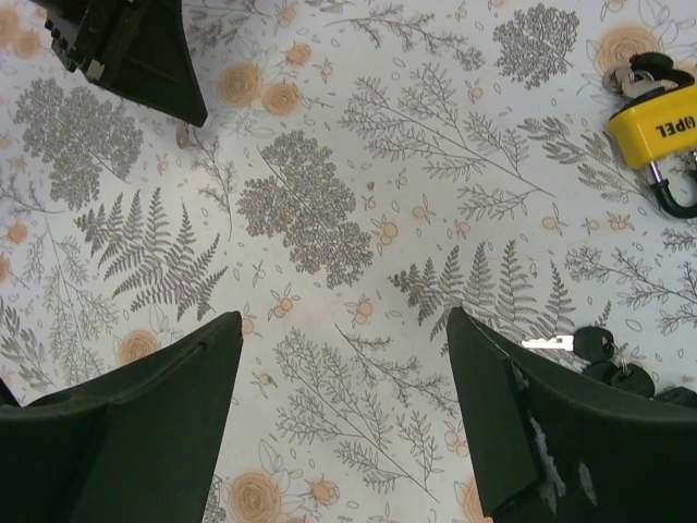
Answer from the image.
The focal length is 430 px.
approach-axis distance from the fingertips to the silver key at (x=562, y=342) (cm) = 6
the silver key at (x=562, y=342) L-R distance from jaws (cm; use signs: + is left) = -14
